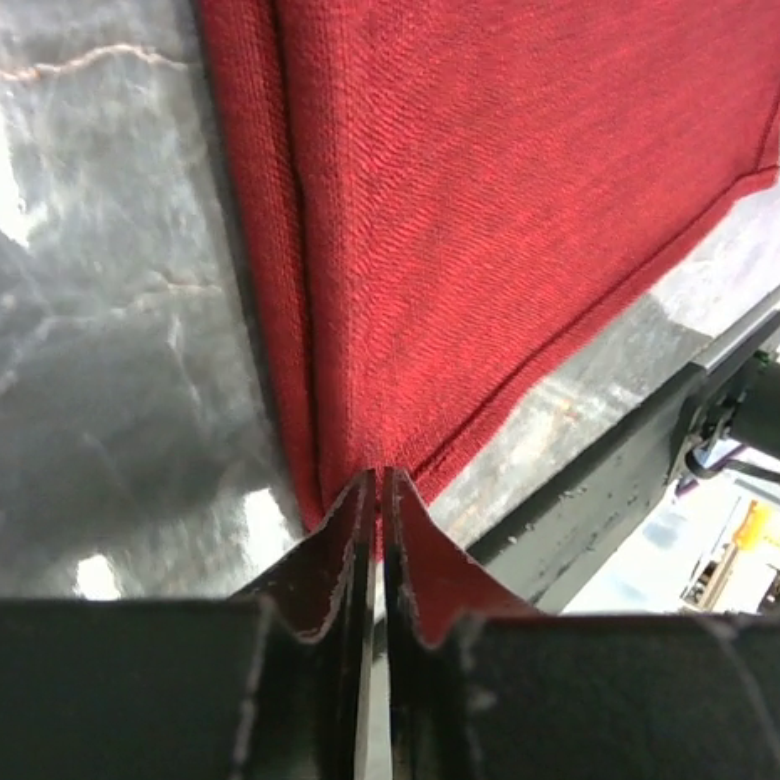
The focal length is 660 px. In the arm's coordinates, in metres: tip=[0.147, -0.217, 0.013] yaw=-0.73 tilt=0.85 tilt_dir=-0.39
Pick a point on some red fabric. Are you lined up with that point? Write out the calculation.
Red fabric: at (470, 176)
Where the gripper would land if lowered vertically: (348, 468)
Gap right in the image ≈ 0.034 m
Gap up in the image ≈ 0.061 m
Image right, in the arm's axes = (cos(yaw), sin(yaw)) = (cos(-0.73), sin(-0.73)) = (0.745, -0.667)
Image up, in the arm's axes = (-sin(yaw), cos(yaw)) = (0.667, 0.745)
Move = gap right × image right + gap up × image up = 0.034 × (0.745, -0.667) + 0.061 × (0.667, 0.745) = (0.066, 0.023) m
New position = tip + move = (0.147, -0.217) + (0.066, 0.023) = (0.213, -0.194) m
Distance to move = √(0.066² + 0.023²) = 0.070 m
Lined up (within 0.02 m)? 0.070 ≥ 0.02, so no
